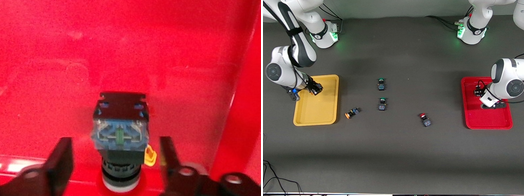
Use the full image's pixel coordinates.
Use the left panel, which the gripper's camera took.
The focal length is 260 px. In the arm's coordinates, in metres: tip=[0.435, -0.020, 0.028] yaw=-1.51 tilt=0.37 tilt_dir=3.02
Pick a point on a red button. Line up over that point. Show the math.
Red button: at (121, 125)
Where the gripper would land: (116, 161)
Error right in the picture ~ 0.004 m
Error up in the picture ~ 0.031 m
Picture right, in the arm's axes = (cos(yaw), sin(yaw)) = (cos(-1.51), sin(-1.51)) = (0.061, -0.998)
Picture up, in the arm's axes = (-sin(yaw), cos(yaw)) = (0.998, 0.061)
Move = error right * picture right + error up * picture up = 0.004 * (0.061, -0.998) + 0.031 * (0.998, 0.061) = (0.031, -0.002) m
Target = tip + move = (0.435, -0.020) + (0.031, -0.002) = (0.466, -0.022) m
Length of the move = sqrt(0.031**2 + (-0.002)**2) = 0.031 m
Lined up before the move (within 0.02 m)? 0.031 >= 0.02, so no
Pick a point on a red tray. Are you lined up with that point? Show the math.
Red tray: at (84, 0)
Where the gripper would land: (116, 161)
Error right in the picture ~ -0.018 m
Error up in the picture ~ 0.096 m
Picture right, in the arm's axes = (cos(yaw), sin(yaw)) = (cos(-1.51), sin(-1.51)) = (0.061, -0.998)
Picture up, in the arm's axes = (-sin(yaw), cos(yaw)) = (0.998, 0.061)
Move = error right * picture right + error up * picture up = -0.018 * (0.061, -0.998) + 0.096 * (0.998, 0.061) = (0.095, 0.024) m
Target = tip + move = (0.435, -0.020) + (0.095, 0.024) = (0.530, 0.004) m
Length of the move = sqrt(0.095**2 + 0.024**2) = 0.098 m
Lined up (within 0.02 m)? 0.098 >= 0.02, so no
